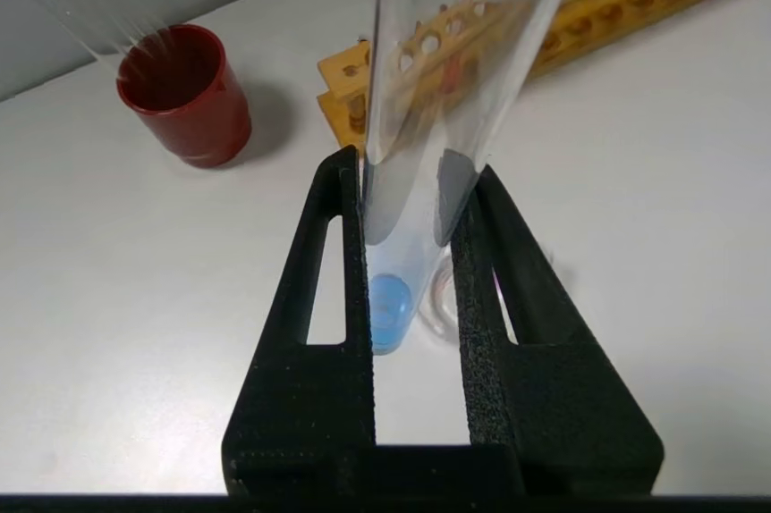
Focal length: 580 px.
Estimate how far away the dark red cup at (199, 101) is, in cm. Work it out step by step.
Actual size ≈ 11.1 cm
Edge pixels: (143, 39), (241, 148)
Size in pixels = √((241 - 143)² + (148 - 39)²) = 147 px
Depth = focal length × actual size / size in pixels = 580 × 11.1 / 147 = 43.8 cm
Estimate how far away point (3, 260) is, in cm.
47.1
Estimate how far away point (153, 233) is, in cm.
46.1
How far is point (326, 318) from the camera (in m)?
0.405
